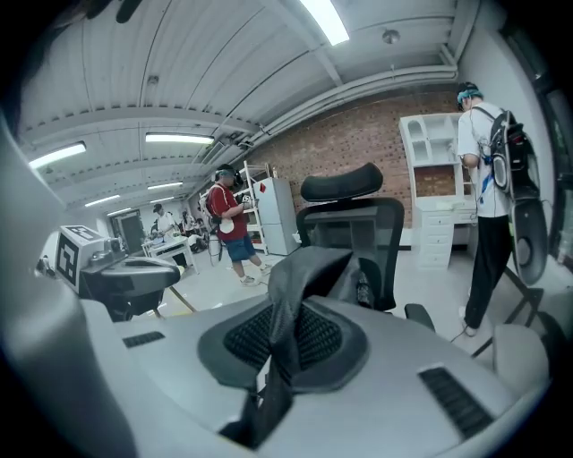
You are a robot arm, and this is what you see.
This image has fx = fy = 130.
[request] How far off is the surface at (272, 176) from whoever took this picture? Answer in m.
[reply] 2.81m
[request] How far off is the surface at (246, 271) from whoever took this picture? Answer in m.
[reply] 2.21m
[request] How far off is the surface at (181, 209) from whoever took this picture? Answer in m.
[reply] 4.82m
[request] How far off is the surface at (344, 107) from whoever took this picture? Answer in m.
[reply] 1.63m
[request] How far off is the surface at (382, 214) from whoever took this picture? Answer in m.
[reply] 0.53m
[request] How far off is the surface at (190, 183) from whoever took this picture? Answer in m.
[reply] 4.52m
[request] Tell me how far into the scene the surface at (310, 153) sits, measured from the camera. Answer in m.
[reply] 2.23m
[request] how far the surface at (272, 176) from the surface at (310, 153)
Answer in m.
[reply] 0.96m
